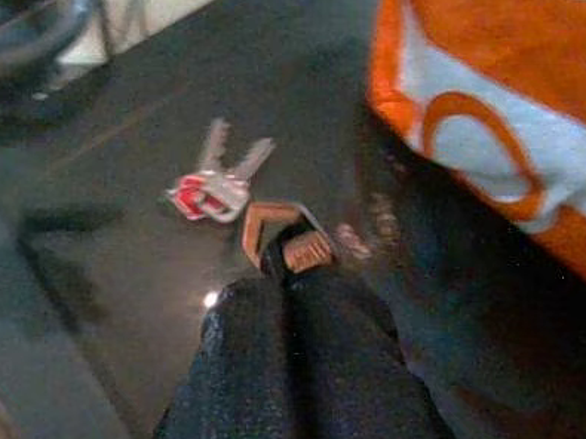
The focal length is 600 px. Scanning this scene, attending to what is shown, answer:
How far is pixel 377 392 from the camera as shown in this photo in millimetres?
66

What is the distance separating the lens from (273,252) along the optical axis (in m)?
0.102

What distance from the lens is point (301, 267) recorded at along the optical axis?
3.89 inches

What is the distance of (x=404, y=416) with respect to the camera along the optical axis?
6.4 cm

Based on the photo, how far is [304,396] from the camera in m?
0.068

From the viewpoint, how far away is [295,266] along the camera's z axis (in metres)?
0.099

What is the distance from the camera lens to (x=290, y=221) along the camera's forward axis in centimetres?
11.0

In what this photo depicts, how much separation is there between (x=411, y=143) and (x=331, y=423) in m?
0.181

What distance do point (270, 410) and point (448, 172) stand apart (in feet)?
0.654

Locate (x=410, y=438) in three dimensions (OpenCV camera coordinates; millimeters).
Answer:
(12, 22, 62)

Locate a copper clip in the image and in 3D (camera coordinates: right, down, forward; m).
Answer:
[282,238], at (-0.002, 0.003, 0.105)

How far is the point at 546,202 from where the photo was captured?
0.197 m

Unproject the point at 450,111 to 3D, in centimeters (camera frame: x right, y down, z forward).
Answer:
(5.3, -3.7, 21.2)
